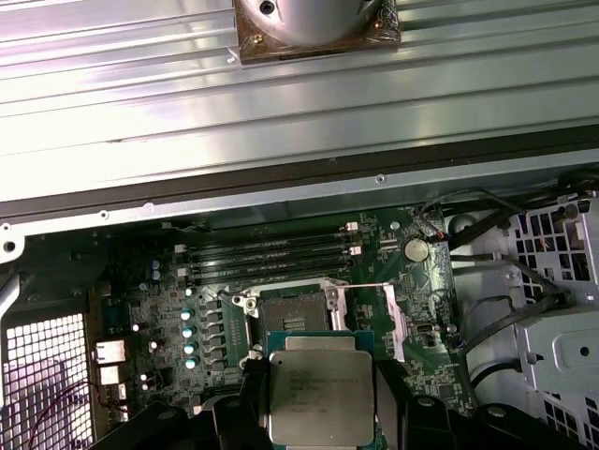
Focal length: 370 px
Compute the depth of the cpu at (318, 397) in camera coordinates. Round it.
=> Roughly 0.15 m.
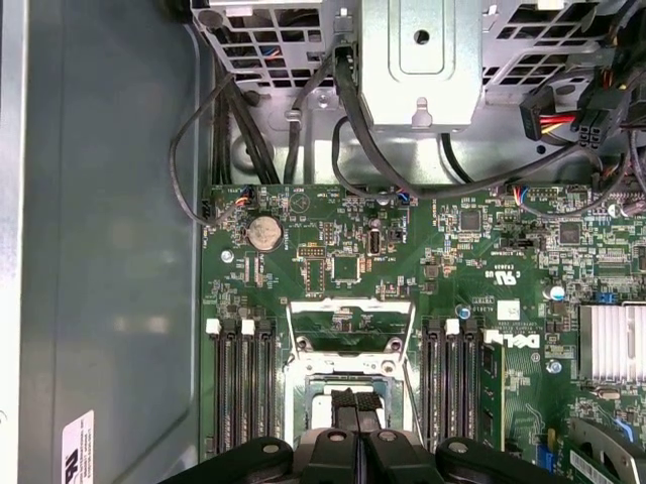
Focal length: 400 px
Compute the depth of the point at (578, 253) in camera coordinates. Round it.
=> Roughly 0.23 m.
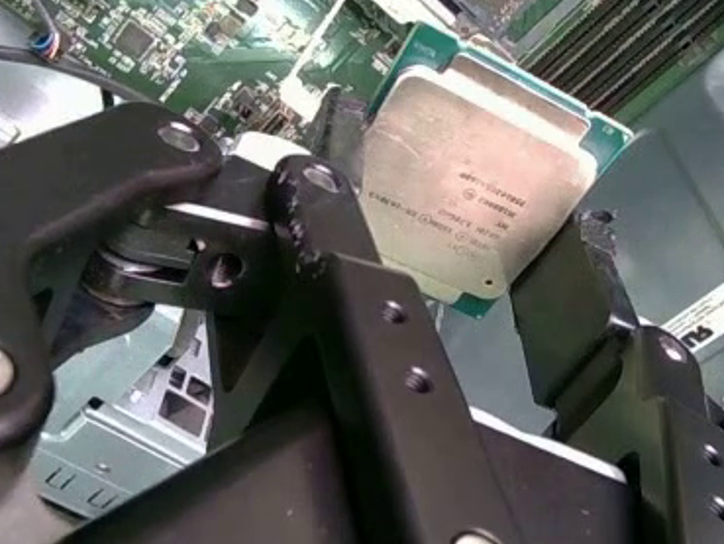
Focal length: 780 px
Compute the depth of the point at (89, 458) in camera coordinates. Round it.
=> Roughly 0.31 m.
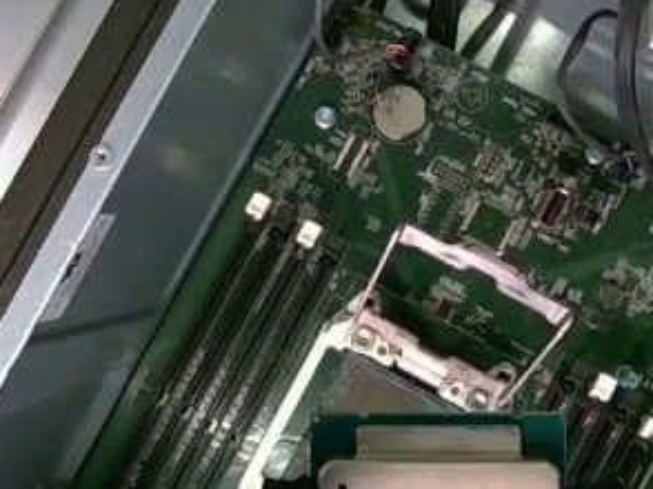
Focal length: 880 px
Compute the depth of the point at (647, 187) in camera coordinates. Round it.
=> Roughly 0.31 m.
